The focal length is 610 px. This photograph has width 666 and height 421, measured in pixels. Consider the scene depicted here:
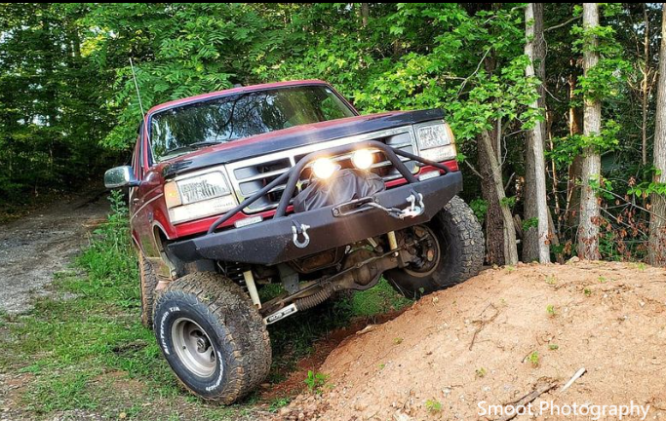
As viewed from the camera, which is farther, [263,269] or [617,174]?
[617,174]

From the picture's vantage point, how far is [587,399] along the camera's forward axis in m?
3.04

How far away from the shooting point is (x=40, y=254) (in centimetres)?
1080

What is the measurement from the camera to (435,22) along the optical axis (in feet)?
28.4

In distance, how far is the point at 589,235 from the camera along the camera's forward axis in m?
9.64

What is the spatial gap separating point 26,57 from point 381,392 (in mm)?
15732

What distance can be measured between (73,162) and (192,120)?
52.0ft

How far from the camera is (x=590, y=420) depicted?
292 centimetres

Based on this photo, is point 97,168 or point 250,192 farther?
point 97,168

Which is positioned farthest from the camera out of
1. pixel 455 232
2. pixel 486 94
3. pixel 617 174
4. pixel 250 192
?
pixel 617 174

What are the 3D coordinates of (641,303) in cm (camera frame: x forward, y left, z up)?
(362, -183, -55)

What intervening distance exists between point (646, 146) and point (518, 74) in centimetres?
490

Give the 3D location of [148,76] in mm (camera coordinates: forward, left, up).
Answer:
(8695, 2631, 1914)

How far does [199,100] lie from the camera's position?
5.34 metres

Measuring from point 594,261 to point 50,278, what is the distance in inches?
292

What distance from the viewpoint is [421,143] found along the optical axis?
438 cm

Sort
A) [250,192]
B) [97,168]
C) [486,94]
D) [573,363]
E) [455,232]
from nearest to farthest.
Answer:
[573,363] → [250,192] → [455,232] → [486,94] → [97,168]

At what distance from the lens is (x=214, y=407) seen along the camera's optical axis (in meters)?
4.20

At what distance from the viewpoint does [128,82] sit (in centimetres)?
871

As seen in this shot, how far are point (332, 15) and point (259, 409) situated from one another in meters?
7.61

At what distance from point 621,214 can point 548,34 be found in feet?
13.6

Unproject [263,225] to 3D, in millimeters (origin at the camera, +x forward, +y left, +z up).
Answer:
(3666, 417, -91)

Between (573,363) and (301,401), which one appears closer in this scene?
(573,363)
